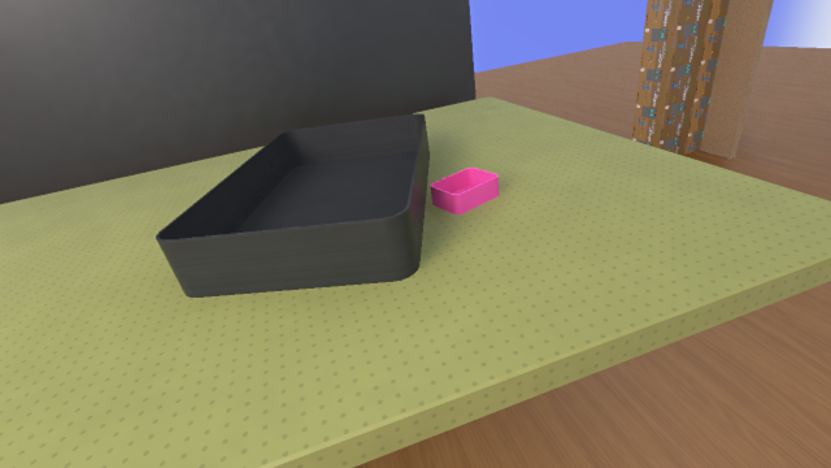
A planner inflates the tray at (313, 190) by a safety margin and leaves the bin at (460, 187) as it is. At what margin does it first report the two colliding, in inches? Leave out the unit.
0.4
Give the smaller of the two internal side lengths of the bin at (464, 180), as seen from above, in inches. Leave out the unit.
1.9
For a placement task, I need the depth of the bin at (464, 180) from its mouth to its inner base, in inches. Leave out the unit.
0.9
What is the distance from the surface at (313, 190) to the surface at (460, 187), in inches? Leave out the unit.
8.4
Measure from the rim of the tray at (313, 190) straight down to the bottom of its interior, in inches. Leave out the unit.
2.4
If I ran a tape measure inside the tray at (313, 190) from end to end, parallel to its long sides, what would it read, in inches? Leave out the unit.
14.0
